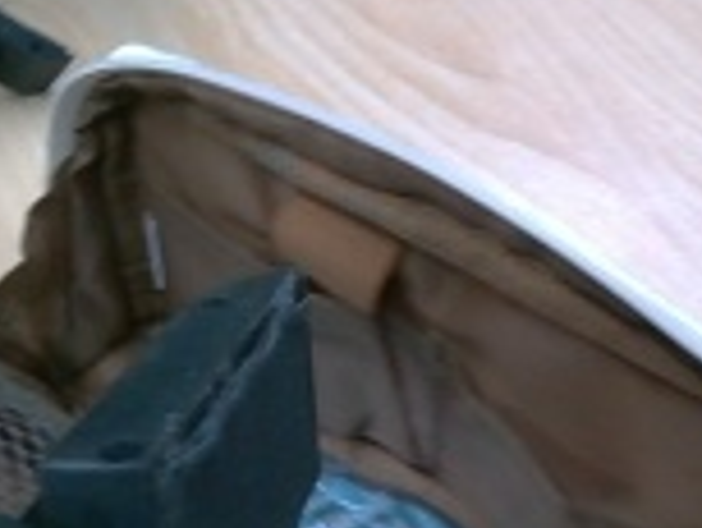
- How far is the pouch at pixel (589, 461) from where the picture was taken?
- 18.2 centimeters.
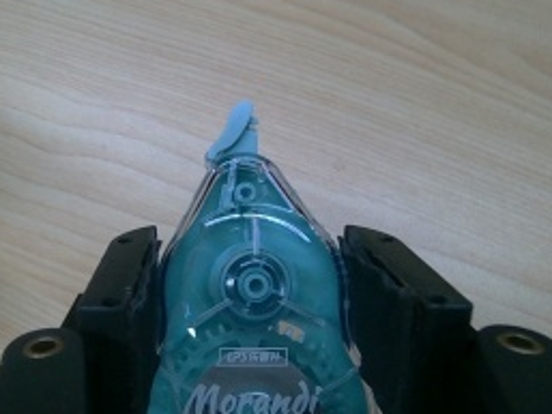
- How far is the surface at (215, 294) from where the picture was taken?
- 7.8 centimeters.
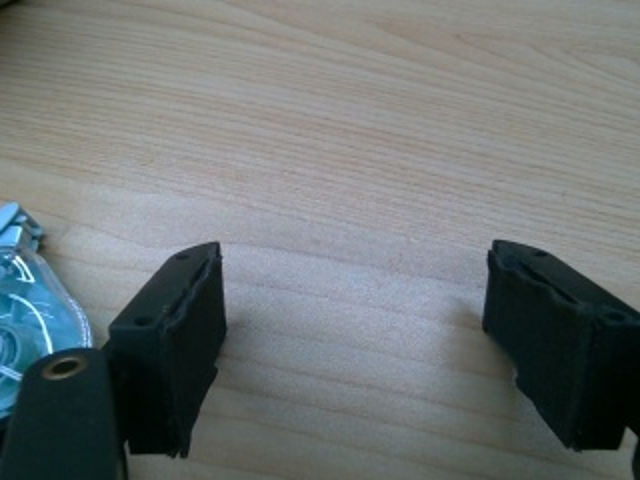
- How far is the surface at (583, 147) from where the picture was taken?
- 13.6 centimeters.
